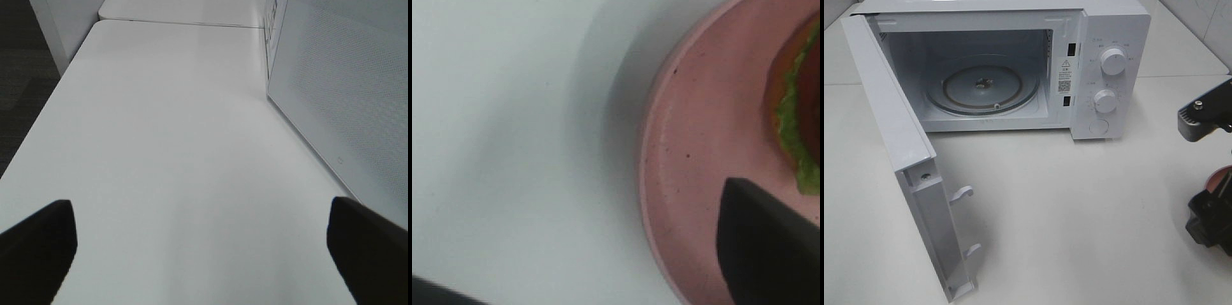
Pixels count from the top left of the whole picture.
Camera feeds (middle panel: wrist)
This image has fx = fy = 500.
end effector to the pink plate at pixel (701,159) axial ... 0.125 meters
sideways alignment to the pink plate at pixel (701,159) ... right: 0.075 meters
